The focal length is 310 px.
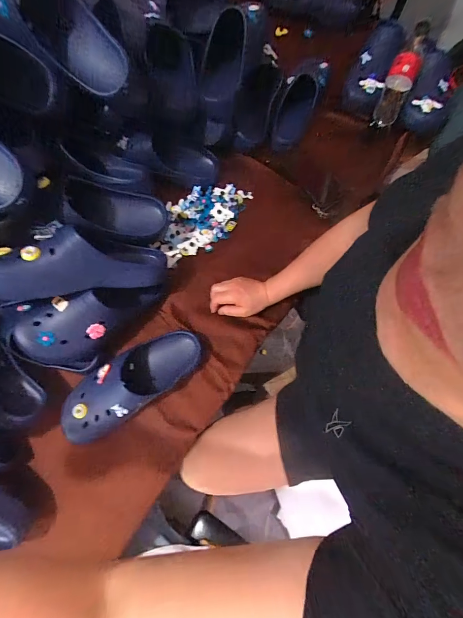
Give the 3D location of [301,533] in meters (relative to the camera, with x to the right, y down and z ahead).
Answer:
(0.220, 0.704, 0.973)

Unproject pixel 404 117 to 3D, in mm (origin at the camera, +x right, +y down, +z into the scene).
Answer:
(423, -469, 760)

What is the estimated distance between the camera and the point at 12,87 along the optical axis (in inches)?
20.44

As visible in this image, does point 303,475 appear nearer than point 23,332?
No

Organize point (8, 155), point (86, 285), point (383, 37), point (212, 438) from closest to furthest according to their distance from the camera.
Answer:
1. point (8, 155)
2. point (86, 285)
3. point (212, 438)
4. point (383, 37)

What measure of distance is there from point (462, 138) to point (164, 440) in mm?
1008

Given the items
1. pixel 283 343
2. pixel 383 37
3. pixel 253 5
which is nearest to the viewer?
pixel 253 5

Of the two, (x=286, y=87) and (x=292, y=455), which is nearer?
(x=292, y=455)

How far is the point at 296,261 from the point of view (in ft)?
1.903

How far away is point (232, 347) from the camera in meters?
0.644

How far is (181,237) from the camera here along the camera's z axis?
69.5cm

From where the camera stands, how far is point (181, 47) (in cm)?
66.0

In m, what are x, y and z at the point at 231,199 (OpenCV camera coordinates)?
(0.001, -0.253, 0.718)

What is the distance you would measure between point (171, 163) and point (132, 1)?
29.1 centimetres

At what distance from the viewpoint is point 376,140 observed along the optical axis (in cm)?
78.8

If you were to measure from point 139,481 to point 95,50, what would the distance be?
71.7 cm

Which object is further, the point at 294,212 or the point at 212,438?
the point at 294,212

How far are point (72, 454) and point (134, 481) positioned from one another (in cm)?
13.3

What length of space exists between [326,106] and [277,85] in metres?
0.142

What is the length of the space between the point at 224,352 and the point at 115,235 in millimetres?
308

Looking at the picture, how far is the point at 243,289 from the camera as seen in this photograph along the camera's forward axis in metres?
0.611

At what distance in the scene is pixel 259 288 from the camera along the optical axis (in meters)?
0.606

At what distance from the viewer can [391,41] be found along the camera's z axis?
751 mm
